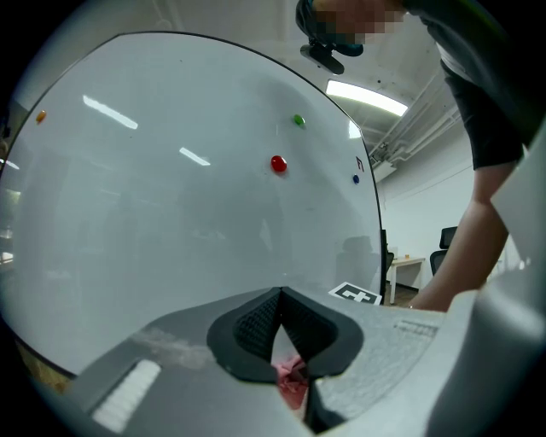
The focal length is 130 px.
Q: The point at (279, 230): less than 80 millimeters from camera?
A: no
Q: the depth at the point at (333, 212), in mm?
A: 279 millimeters
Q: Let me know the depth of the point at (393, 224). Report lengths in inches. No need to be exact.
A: 99 inches
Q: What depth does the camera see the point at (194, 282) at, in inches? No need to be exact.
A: 5 inches
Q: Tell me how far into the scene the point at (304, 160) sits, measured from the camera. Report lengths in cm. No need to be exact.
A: 25 centimeters
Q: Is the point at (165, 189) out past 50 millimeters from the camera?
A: yes
